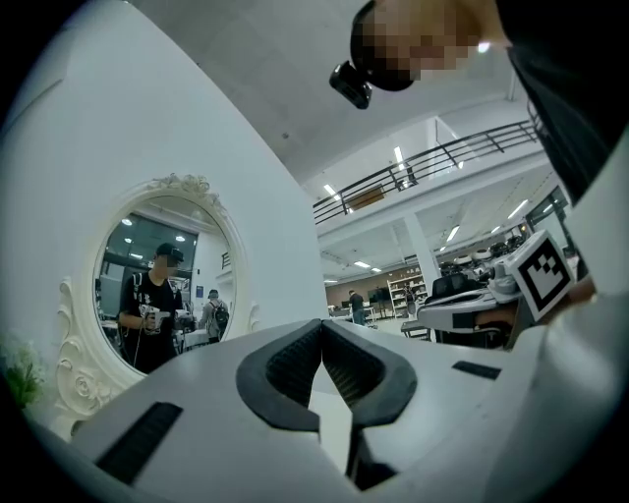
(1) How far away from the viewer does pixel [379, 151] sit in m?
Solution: 3.99 meters
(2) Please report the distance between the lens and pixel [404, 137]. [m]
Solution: 3.47 meters
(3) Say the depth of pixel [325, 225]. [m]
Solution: 3.31 meters
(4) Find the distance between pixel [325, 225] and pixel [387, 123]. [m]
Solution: 3.46 meters
